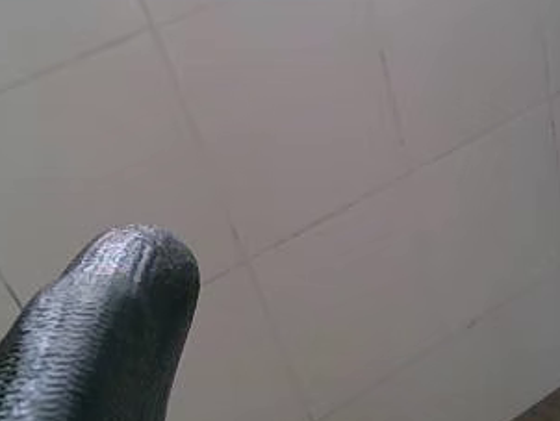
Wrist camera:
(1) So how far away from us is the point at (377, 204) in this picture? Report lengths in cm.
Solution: 81.9
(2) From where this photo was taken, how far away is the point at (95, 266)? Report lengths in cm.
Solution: 8.8
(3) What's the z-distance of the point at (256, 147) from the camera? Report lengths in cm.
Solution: 72.8
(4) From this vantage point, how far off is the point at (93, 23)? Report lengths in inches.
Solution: 24.2
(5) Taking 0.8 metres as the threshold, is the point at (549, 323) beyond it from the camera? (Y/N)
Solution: Y.
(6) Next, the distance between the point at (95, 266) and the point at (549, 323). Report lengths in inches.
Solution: 40.8
